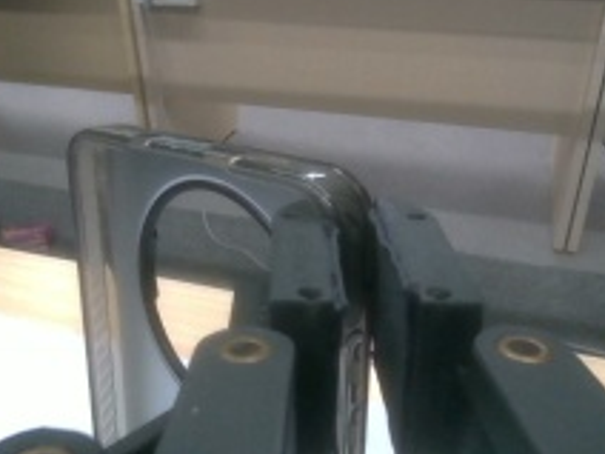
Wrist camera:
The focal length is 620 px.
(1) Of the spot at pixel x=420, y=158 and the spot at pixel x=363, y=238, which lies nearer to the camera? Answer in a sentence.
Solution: The spot at pixel x=363, y=238 is in front.
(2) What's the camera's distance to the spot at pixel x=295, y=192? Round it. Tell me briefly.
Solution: Somewhere near 0.1 metres.
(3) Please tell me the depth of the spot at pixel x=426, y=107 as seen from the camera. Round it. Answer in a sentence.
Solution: The camera is 1.6 metres from the spot at pixel x=426, y=107.
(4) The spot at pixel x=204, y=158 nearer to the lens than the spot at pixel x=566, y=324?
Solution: yes
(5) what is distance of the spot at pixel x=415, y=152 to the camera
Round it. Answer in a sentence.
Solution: I'd estimate 2.2 metres.
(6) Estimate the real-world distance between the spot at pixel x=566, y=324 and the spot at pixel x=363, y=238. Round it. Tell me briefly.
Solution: Roughly 1.5 metres.
